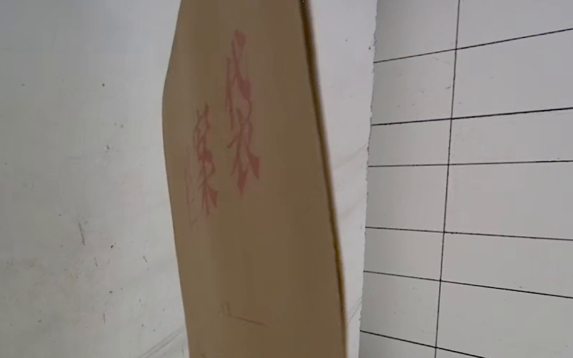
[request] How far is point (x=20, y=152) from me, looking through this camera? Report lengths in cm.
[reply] Somewhere near 30.6 centimeters.
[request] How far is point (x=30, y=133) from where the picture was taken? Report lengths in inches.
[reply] About 12.3 inches.
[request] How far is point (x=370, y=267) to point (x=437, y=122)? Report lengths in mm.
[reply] Roughly 198 millimeters in a straight line.
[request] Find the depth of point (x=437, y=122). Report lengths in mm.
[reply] 610 millimeters from the camera.
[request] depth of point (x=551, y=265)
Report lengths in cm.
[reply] Close to 50.9 centimeters.
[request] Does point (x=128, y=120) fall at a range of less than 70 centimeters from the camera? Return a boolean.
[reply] true
